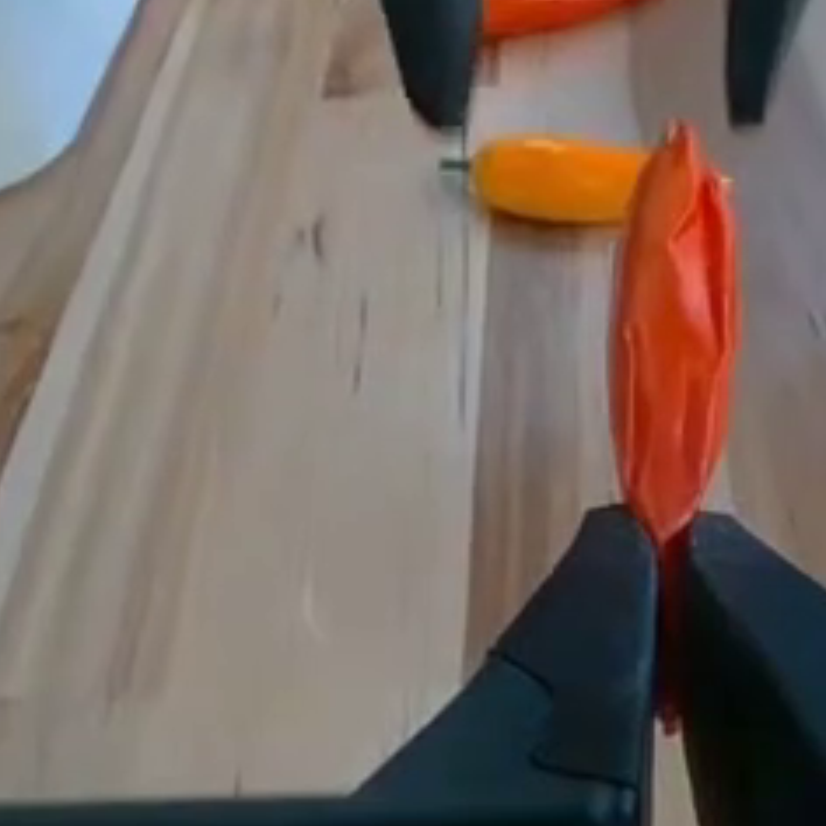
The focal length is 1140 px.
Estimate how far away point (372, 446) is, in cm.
20.5
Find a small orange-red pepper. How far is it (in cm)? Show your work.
Location: (666, 334)
Edges: (614, 421), (726, 430)
Size in pixels = √((726 - 614)² + (430 - 421)²) = 112 px
Real size ≈ 1.1 cm
Depth = focal length × real size / size in pixels = 1140 × 1.1 / 112 = 11.2 cm
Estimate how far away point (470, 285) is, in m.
0.230
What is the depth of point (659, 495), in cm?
10.4
